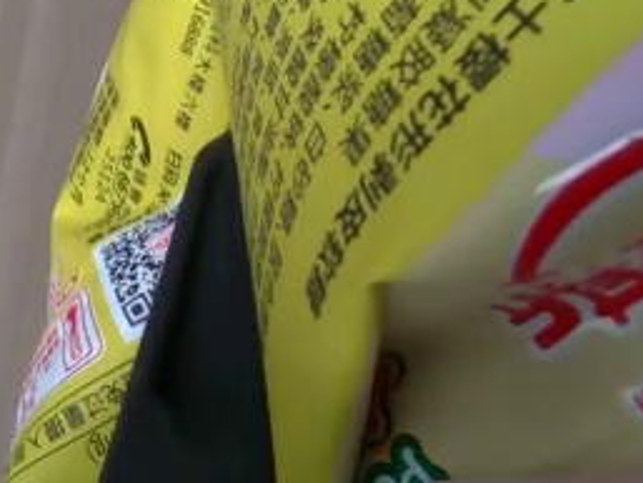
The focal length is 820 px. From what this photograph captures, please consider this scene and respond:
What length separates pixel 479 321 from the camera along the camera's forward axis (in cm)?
6.5

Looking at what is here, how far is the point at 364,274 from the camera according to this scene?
0.06 meters

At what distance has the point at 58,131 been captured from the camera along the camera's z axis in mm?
430

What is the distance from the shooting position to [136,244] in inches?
4.40

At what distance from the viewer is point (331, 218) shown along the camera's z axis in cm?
6.5

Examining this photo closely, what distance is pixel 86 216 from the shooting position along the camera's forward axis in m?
0.12

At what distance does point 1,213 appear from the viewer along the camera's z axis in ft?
1.33

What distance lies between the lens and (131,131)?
118 millimetres

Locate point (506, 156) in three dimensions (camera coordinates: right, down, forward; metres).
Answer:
(0.012, -0.006, 0.057)

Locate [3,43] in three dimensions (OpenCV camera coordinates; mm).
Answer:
(-158, -99, 385)

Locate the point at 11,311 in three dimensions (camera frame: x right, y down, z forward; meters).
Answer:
(-0.169, 0.038, 0.426)

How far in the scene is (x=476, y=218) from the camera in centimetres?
5.9
